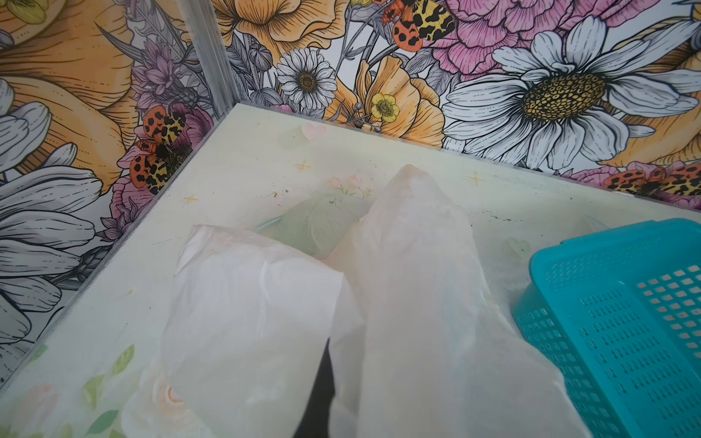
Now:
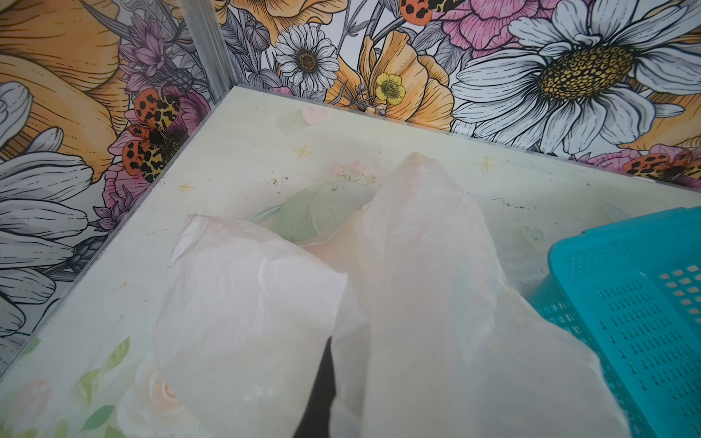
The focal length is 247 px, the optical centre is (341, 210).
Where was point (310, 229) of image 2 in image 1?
[309, 240]
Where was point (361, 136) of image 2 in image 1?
[357, 151]
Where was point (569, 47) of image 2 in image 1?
[547, 74]
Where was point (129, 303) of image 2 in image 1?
[134, 311]
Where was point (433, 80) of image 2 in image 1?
[425, 100]
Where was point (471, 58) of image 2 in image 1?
[459, 81]
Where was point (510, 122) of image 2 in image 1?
[498, 140]
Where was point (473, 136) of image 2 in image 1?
[463, 152]
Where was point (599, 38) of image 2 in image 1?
[574, 66]
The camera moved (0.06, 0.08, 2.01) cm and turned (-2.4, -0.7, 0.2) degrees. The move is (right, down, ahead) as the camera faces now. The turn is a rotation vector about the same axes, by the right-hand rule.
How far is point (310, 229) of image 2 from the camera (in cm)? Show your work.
In image 1: (309, 240)
Lens distortion: small
Without the rotation = (309, 240) rotated by (2.4, 0.7, -0.2) degrees = (312, 230)
Disparity in x = 312 - 310 = 2 px, too small to triangulate
Depth by eye: about 36.7 cm
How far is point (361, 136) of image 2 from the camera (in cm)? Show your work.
In image 1: (357, 151)
Lens distortion: small
Without the rotation = (357, 151) rotated by (2.4, 0.7, -0.2) degrees = (360, 140)
Disparity in y = 140 - 136 = 4 px, too small to triangulate
Depth by eye: about 46.9 cm
